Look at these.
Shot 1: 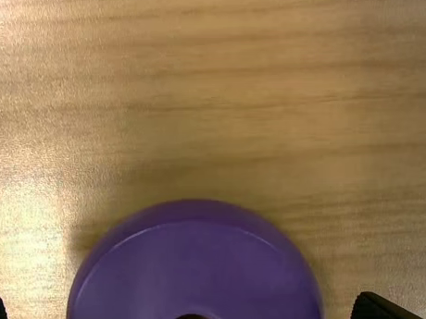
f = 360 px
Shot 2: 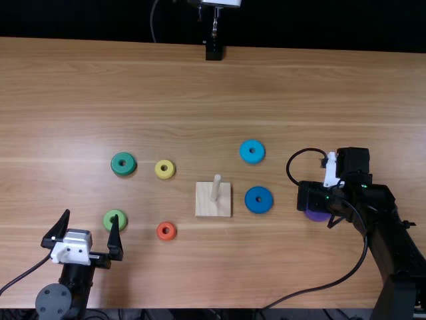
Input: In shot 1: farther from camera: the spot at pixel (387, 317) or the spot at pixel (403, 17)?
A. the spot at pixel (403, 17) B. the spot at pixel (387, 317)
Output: A. the spot at pixel (403, 17)
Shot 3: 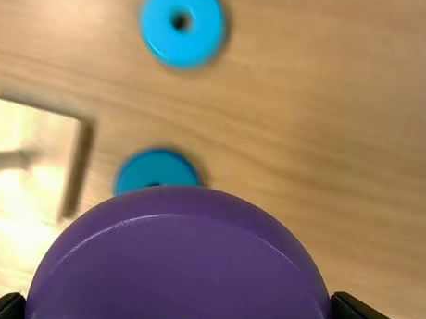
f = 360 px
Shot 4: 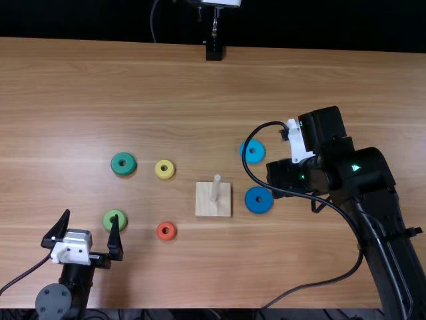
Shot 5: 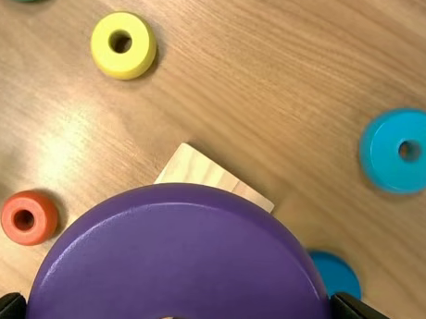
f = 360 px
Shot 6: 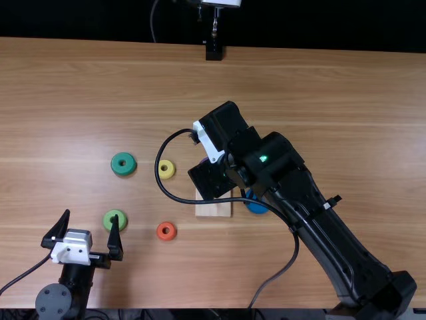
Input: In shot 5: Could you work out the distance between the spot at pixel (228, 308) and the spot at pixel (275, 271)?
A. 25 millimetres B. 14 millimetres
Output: B. 14 millimetres
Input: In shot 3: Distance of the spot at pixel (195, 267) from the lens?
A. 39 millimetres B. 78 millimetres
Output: B. 78 millimetres
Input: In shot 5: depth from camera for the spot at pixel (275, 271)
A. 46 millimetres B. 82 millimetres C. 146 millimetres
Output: B. 82 millimetres
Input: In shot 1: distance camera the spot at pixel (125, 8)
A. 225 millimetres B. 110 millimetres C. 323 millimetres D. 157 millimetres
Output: B. 110 millimetres
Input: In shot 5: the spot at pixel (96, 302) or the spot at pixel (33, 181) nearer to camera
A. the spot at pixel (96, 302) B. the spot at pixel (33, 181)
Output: A. the spot at pixel (96, 302)
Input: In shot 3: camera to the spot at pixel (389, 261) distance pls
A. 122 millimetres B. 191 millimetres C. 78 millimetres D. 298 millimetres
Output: D. 298 millimetres
